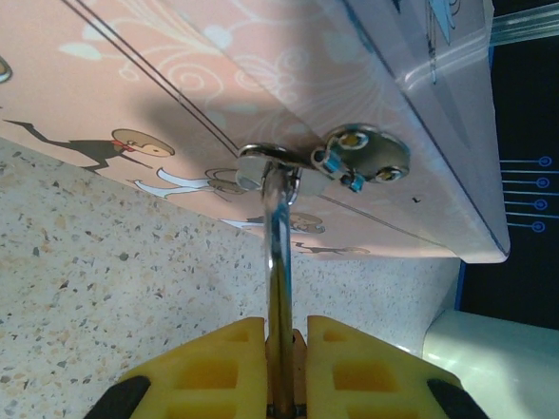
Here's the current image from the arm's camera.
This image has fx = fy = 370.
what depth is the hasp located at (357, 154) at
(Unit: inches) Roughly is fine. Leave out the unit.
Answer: 3
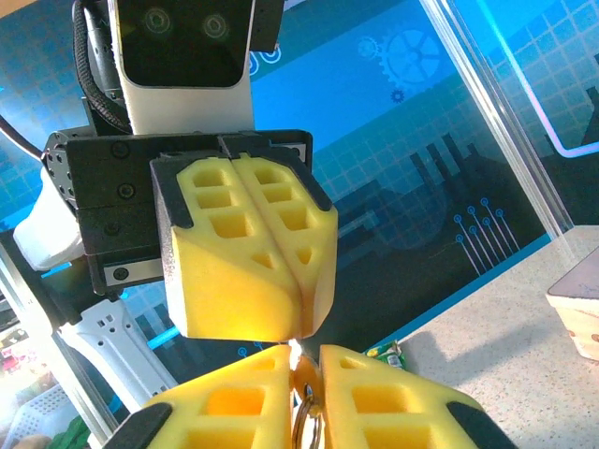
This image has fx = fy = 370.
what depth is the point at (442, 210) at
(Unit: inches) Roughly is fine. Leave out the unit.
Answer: 32
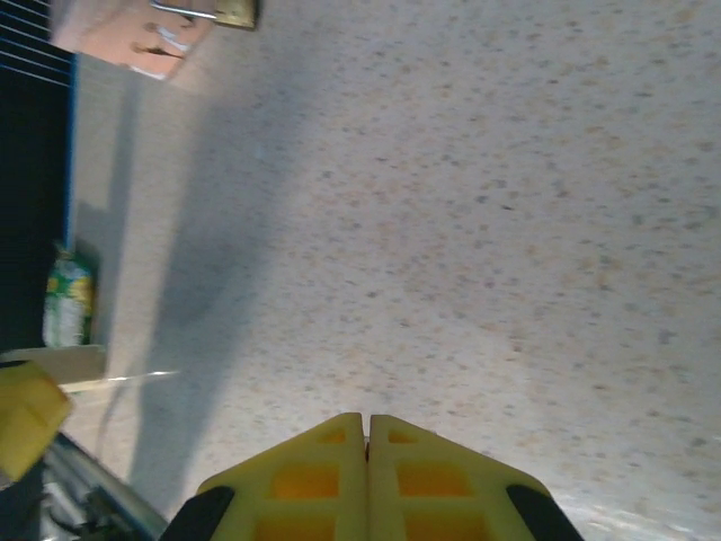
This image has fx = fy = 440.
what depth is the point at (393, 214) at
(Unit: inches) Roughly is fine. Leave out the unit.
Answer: 8
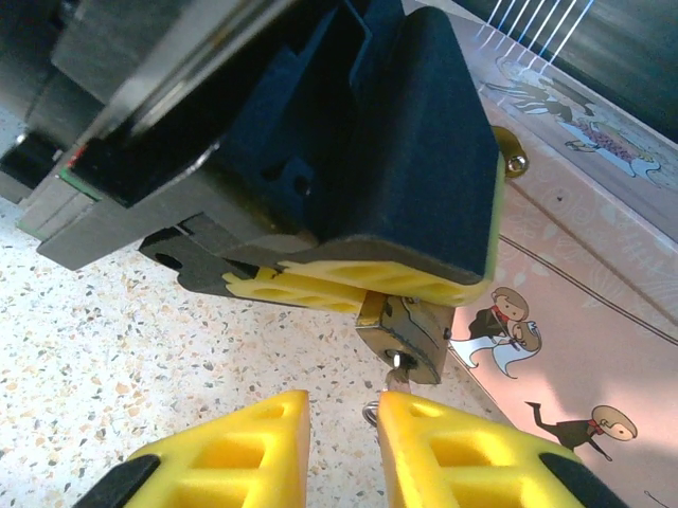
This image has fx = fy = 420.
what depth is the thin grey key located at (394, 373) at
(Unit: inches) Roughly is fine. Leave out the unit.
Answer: 4
